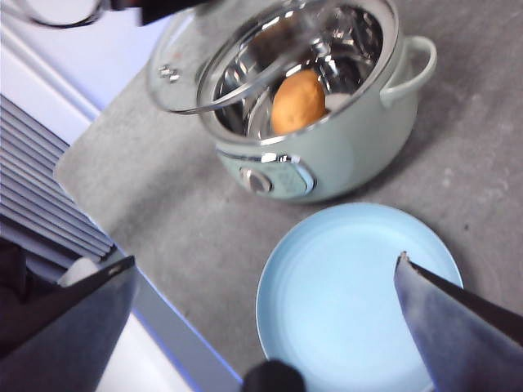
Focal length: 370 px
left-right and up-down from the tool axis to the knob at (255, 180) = 13 mm left, then 57 mm down.
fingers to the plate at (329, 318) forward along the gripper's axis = 187 mm.
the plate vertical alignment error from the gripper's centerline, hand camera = 180 mm down.
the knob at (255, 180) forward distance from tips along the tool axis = 263 mm.
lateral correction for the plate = Right.
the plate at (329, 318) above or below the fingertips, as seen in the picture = Below.
